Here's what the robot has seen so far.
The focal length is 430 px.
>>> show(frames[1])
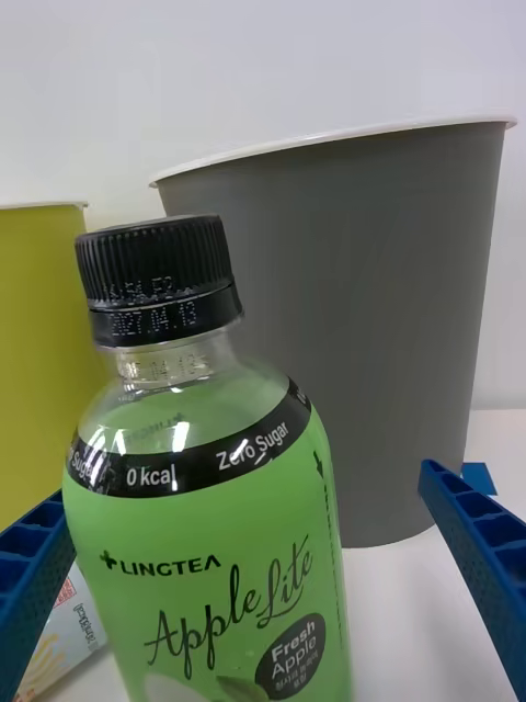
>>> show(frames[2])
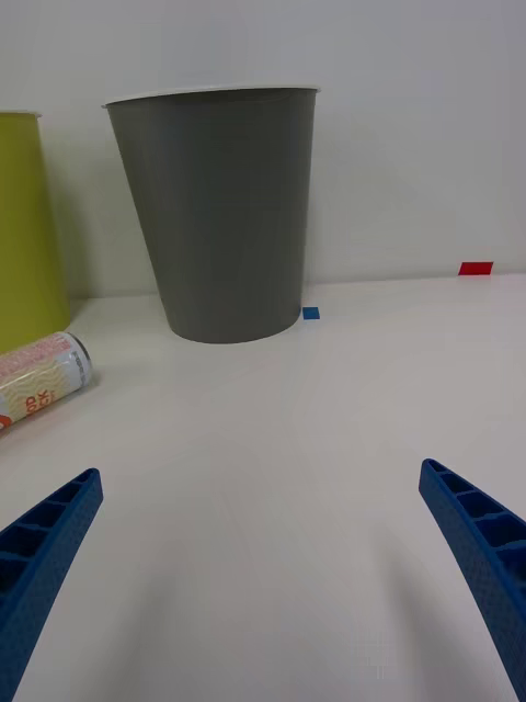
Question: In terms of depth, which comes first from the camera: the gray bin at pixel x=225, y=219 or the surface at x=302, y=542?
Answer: the surface at x=302, y=542

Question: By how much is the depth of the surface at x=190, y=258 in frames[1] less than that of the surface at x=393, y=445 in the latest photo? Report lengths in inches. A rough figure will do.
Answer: 9 inches

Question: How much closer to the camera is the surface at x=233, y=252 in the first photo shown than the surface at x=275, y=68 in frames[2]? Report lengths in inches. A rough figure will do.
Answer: 11 inches

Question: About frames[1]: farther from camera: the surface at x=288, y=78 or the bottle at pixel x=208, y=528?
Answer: the surface at x=288, y=78

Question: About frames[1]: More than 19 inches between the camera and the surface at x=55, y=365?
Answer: no

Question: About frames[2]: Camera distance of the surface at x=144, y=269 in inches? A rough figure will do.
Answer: 23 inches

